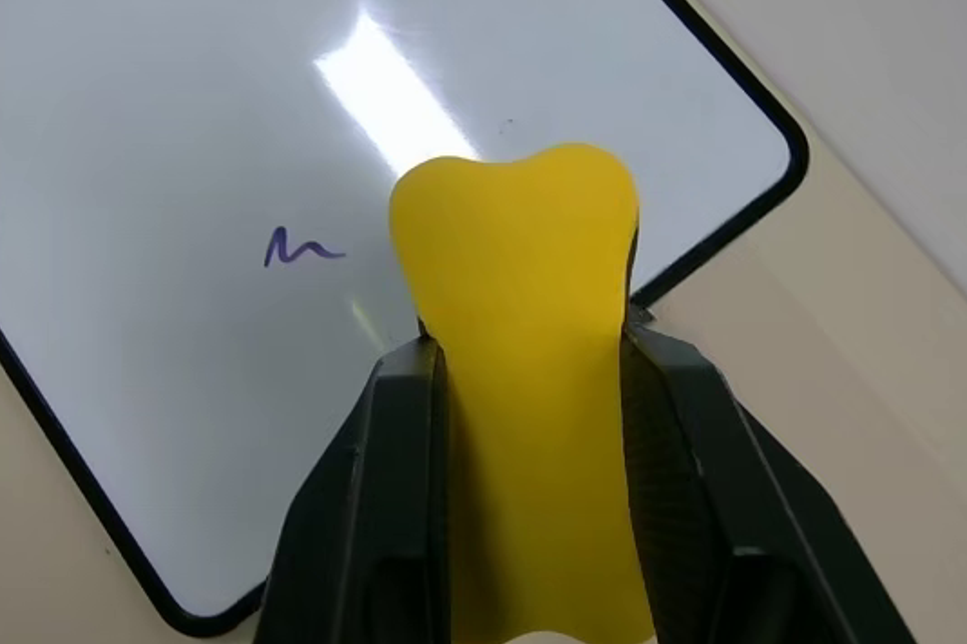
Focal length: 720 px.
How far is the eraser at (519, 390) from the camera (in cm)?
9.8
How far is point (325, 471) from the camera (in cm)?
7.1
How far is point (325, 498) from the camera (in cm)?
6.8
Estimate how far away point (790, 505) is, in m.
0.07
